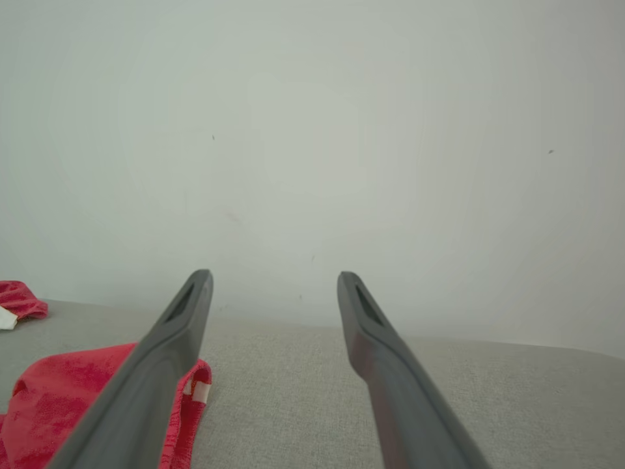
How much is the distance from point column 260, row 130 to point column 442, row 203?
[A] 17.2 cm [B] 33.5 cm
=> [B] 33.5 cm
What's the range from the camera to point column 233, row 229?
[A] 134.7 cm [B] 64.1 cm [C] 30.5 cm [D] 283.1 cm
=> [B] 64.1 cm
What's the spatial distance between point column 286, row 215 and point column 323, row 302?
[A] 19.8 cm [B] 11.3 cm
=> [A] 19.8 cm
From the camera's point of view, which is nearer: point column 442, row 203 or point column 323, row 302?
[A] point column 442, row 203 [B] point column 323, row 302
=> [A] point column 442, row 203
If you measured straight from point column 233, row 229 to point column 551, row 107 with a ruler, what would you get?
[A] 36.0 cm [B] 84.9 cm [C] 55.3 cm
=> [C] 55.3 cm
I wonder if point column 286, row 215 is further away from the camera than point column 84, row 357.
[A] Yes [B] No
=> [A] Yes
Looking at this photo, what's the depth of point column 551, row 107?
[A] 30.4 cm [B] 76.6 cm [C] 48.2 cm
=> [C] 48.2 cm
